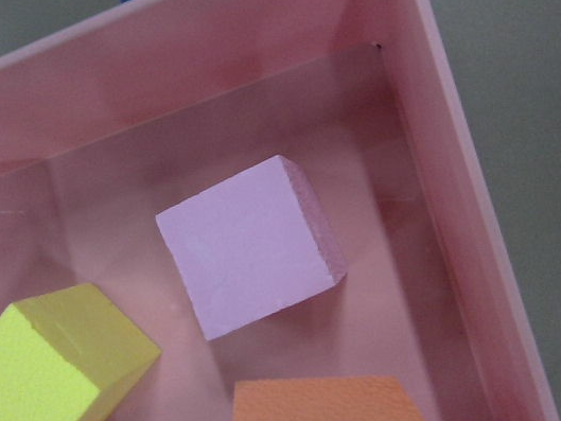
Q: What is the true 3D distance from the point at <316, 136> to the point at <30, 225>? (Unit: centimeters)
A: 18.4 cm.
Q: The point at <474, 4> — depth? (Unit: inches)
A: 9.9 in.
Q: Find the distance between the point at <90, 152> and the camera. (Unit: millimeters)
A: 295 mm.
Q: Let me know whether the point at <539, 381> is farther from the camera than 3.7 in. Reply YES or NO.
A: YES.
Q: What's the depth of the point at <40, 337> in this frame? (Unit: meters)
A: 0.228 m.
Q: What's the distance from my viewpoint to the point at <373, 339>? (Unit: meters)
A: 0.258 m.
